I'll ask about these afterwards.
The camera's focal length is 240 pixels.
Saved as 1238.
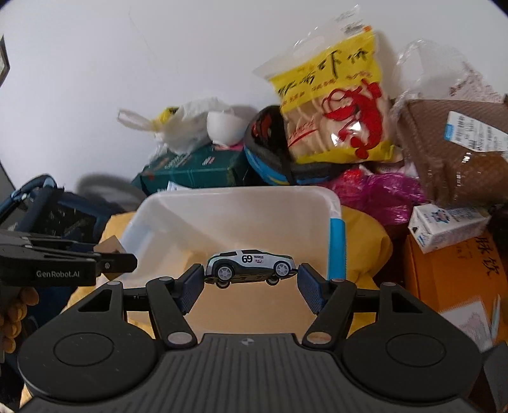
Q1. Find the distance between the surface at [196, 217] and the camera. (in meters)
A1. approx. 0.341m

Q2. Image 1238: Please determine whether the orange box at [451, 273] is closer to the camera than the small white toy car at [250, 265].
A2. no

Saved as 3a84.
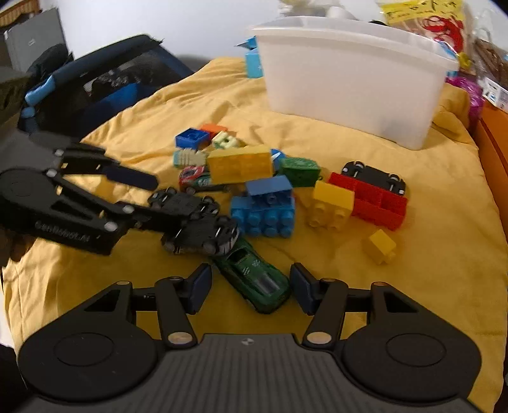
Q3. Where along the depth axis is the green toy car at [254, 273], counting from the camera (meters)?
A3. approx. 0.148m

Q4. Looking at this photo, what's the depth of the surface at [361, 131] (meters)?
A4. approx. 0.278m

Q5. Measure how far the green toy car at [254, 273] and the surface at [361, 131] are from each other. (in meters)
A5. approx. 0.243m

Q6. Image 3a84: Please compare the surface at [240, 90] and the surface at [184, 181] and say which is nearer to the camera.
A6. the surface at [184, 181]

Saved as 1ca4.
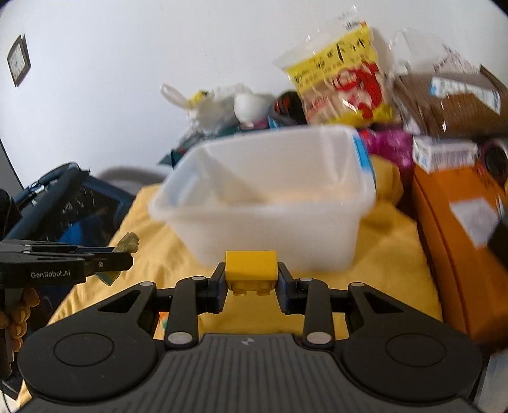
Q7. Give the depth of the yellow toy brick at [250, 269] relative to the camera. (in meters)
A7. approx. 0.121m

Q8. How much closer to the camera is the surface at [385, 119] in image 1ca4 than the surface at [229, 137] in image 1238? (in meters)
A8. 0.115m

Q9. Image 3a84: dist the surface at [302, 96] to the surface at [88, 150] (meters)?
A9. approx. 0.267m

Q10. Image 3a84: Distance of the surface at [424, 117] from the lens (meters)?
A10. approx. 0.210m

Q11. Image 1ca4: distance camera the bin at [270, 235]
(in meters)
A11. approx. 0.266m

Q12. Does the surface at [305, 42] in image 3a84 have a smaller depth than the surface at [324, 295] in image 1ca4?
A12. no

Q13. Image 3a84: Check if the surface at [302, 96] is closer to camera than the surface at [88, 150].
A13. no

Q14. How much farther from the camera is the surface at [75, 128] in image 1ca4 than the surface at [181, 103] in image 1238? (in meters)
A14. 0.254m

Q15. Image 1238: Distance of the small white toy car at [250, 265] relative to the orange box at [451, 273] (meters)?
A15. approx. 0.238m

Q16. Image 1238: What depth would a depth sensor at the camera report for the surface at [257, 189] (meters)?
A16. approx. 0.283m

